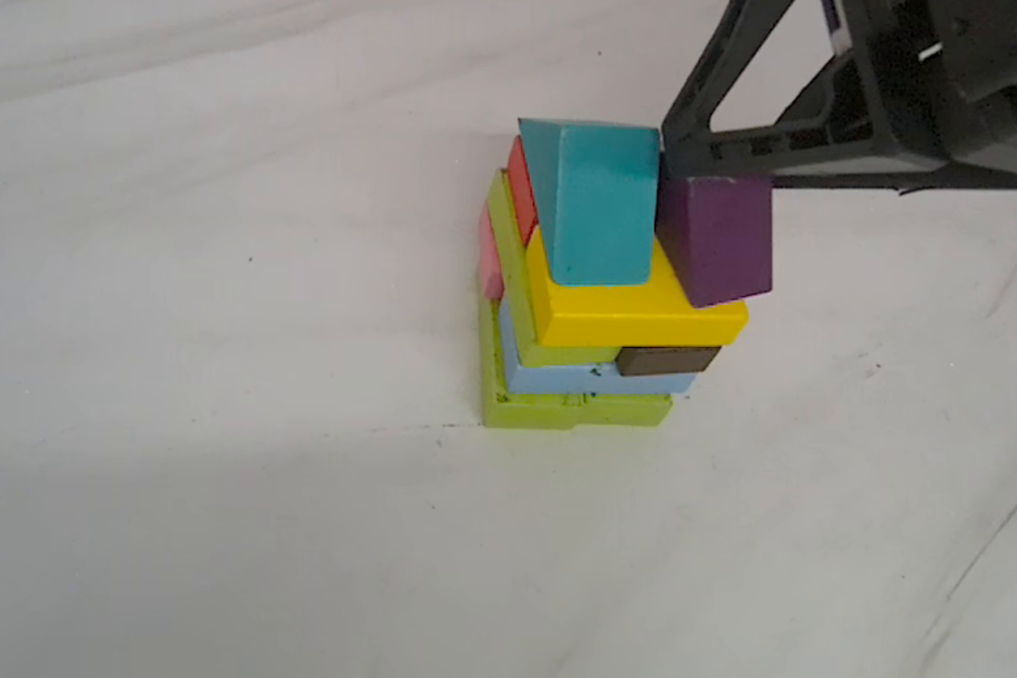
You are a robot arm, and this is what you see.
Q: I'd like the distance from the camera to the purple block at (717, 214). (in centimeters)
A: 24.7 centimeters
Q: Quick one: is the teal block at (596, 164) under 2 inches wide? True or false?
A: True
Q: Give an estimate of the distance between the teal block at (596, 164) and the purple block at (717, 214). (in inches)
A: 1.5 inches
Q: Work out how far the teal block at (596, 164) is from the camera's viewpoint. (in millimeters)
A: 238 millimeters
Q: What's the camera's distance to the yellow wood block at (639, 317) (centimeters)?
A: 24.6 centimeters
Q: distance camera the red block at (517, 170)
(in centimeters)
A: 26.6 centimeters
